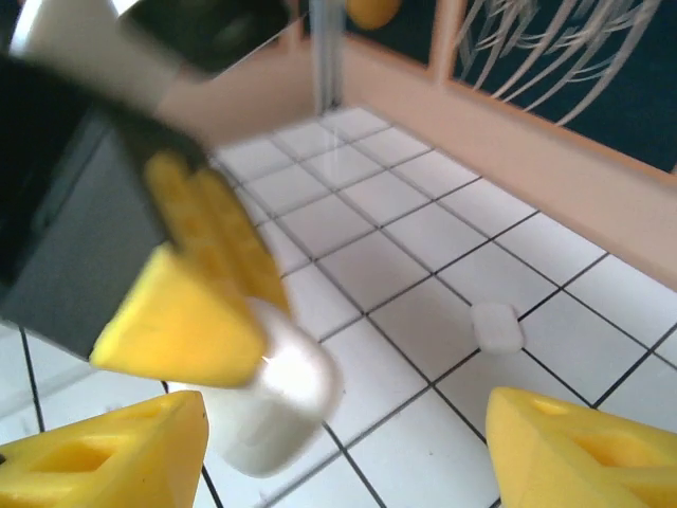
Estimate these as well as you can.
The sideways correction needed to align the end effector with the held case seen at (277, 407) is 1.8 cm left.
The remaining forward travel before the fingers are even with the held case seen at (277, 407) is 1.0 cm.
